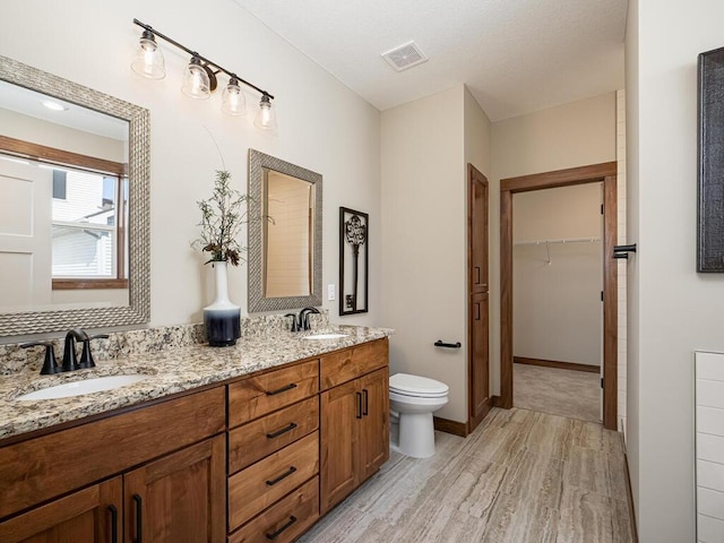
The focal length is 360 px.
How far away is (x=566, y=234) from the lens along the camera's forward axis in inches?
188

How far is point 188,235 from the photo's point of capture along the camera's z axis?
1727 mm

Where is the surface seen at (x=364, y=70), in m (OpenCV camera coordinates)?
(0.02, -1.49, 2.64)

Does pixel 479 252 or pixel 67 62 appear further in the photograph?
pixel 479 252

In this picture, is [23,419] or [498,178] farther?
[498,178]

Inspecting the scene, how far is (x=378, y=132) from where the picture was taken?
10.6ft

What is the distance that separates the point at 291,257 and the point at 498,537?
185 cm

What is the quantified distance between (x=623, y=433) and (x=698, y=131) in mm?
2250

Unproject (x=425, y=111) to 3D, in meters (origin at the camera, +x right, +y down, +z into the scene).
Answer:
(0.54, -1.35, 3.01)

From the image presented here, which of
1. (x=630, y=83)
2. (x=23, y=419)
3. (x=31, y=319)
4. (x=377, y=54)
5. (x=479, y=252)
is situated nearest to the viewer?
(x=23, y=419)

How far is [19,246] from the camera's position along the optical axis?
1249 mm

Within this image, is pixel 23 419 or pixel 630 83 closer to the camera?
pixel 23 419

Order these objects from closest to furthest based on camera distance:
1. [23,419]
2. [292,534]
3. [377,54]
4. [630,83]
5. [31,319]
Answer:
[23,419]
[31,319]
[292,534]
[630,83]
[377,54]

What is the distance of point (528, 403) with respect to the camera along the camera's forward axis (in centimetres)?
355

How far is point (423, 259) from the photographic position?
9.87 ft

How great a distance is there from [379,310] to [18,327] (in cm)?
237

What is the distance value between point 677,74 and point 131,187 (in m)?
2.26

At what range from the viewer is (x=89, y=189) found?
1.42 m

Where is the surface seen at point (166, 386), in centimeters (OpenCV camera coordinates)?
(-59, 35, 107)

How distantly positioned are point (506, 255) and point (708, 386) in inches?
87.4

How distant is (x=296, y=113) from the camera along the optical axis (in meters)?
2.36

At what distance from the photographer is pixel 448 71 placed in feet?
8.73

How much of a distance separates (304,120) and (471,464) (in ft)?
8.46
